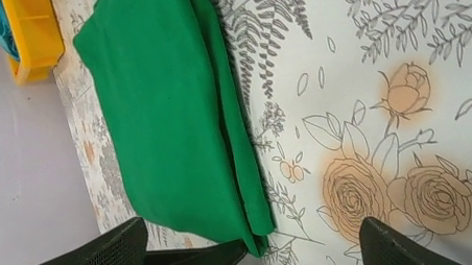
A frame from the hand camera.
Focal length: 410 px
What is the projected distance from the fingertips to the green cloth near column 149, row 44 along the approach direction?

Still 0.147 meters.

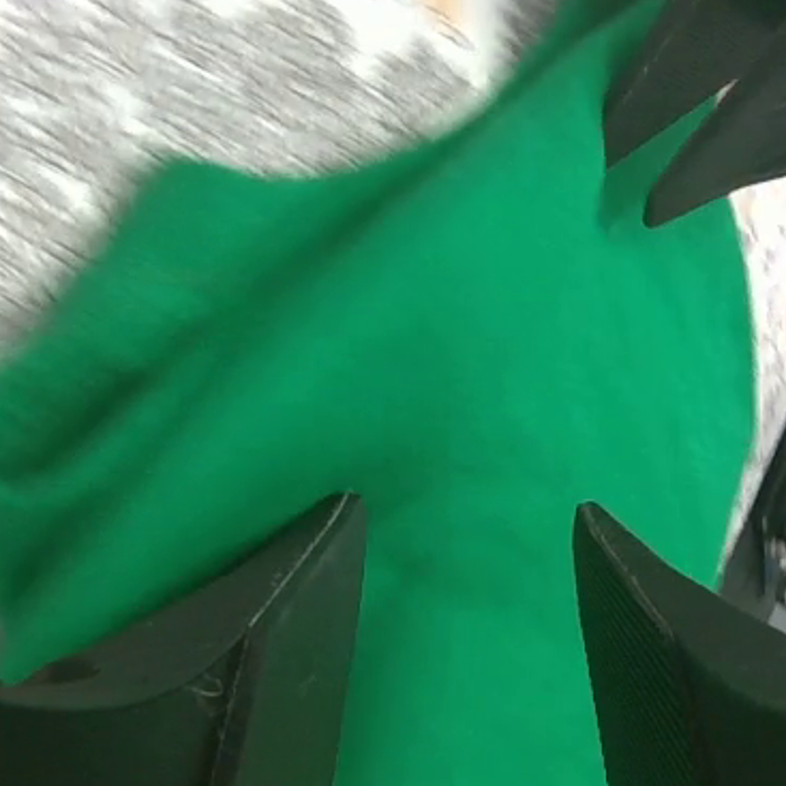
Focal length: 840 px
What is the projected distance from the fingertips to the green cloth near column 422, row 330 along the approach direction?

Still 0.039 meters.

